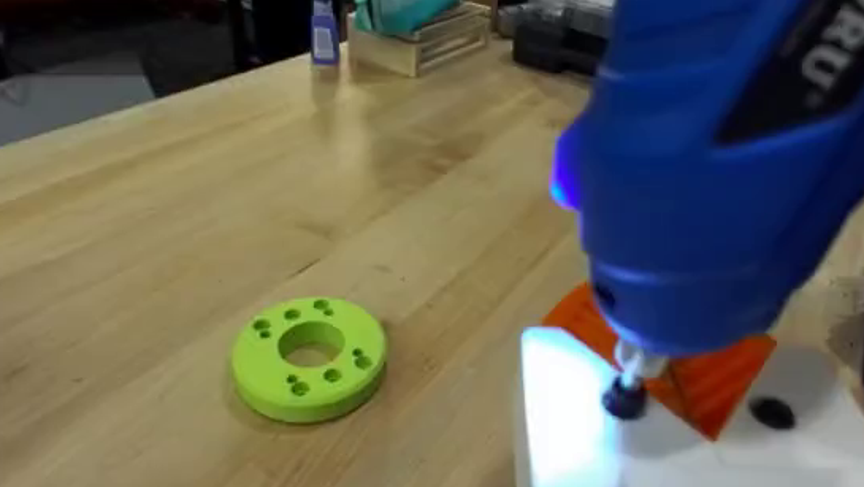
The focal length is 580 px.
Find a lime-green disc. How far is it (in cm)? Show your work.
Pixel: (302, 394)
Edge pixels: (232, 360), (386, 360)
Apparent size = 386 − 232 = 154 px
Actual size ≈ 8.7 cm
Distance from the camera = focal length × actual size / apparent size = 580 × 8.7 / 154 = 32.8 cm
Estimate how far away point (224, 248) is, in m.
0.439
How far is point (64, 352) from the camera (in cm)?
34.5
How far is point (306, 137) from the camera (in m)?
0.593
